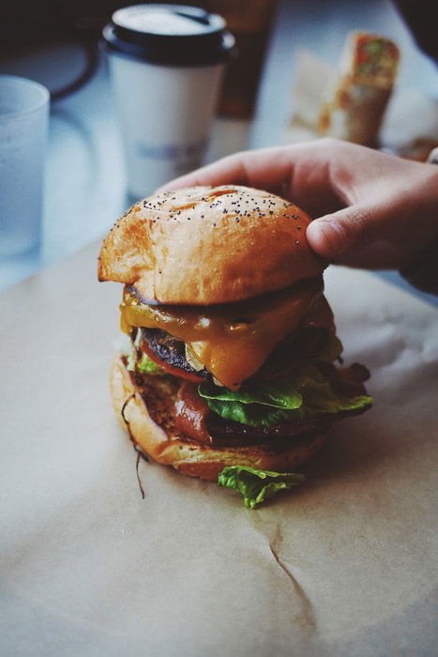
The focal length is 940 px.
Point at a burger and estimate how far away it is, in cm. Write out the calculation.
Location: (225, 337)
Endpoints: (183, 190), (270, 495)
Span in the image = √((270 − 183)² + (495 − 190)²) = 317 px
True span ≈ 14.5 cm
Depth = focal length × true span ÷ span in the image = 940 × 14.5 ÷ 317 = 43.0 cm
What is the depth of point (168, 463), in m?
0.44
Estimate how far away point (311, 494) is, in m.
0.45
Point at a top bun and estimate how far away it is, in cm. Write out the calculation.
Location: (209, 245)
Endpoints: (100, 252), (305, 239)
Span in the image = √((305 − 100)² + (252 − 239)²) = 205 px
True span ≈ 9.1 cm
Depth = focal length × true span ÷ span in the image = 940 × 9.1 ÷ 205 = 41.7 cm
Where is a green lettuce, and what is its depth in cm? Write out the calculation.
Location: (280, 399)
Endpoints: (207, 403), (369, 397)
Span in the image = √((369 − 207)² + (403 − 397)²) = 162 px
True span ≈ 7.4 cm
Depth = focal length × true span ÷ span in the image = 940 × 7.4 ÷ 162 = 42.9 cm
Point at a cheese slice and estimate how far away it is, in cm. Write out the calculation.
Location: (234, 327)
Endpoints: (122, 328), (332, 319)
Span in the image = √((332 − 122)² + (328 − 319)²) = 210 px
True span ≈ 9.2 cm
Depth = focal length × true span ÷ span in the image = 940 × 9.2 ÷ 210 = 41.2 cm
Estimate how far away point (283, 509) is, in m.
0.44
